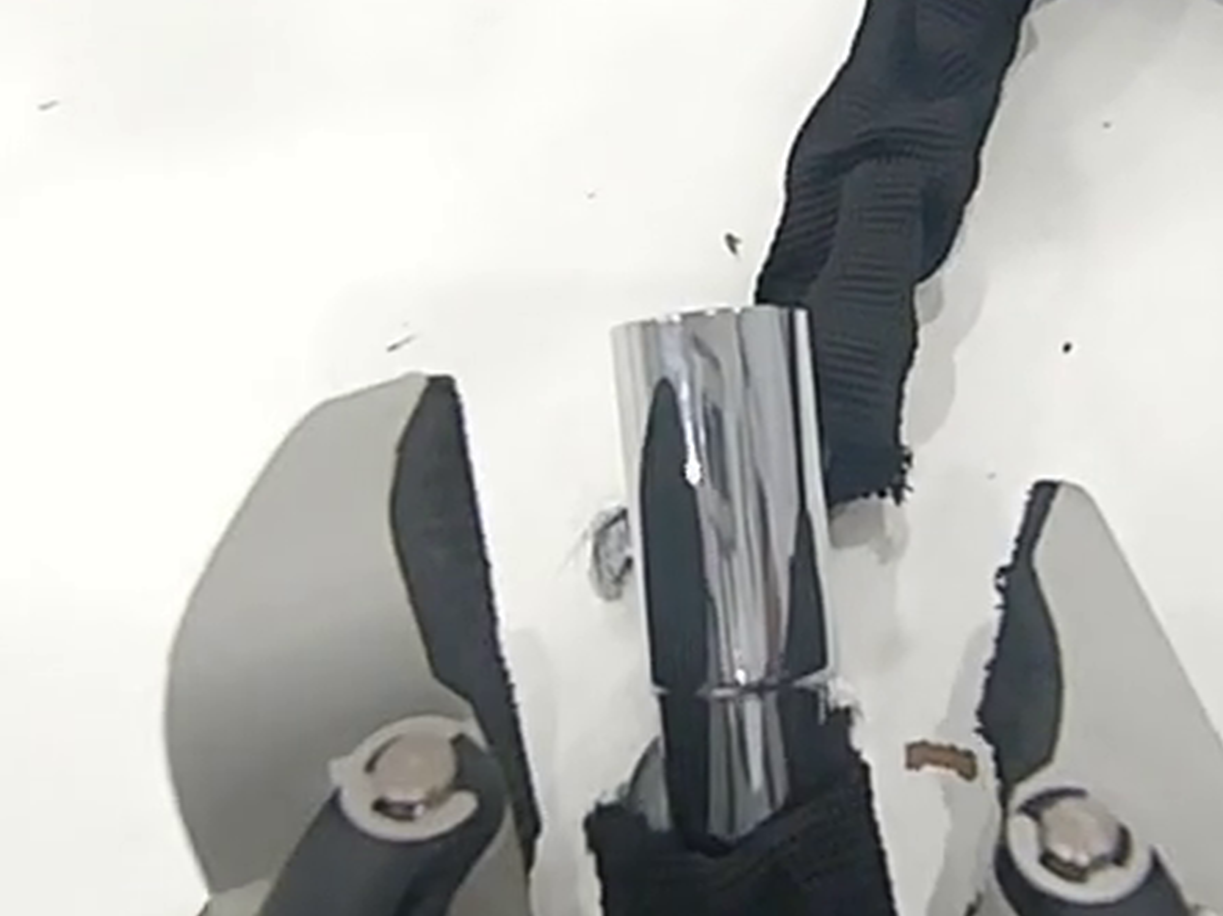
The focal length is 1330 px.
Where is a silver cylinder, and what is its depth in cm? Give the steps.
Position in the image: (709, 383)
Edge pixels: (704, 310), (763, 821)
Apparent span = √((763 - 704)² + (821 - 310)²) = 514 px
Actual span ≈ 4.7 cm
Depth = focal length × actual span / apparent span = 1330 × 4.7 / 514 = 12.2 cm
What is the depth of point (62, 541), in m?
0.17
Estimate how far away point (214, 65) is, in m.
0.21
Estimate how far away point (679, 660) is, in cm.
12.0
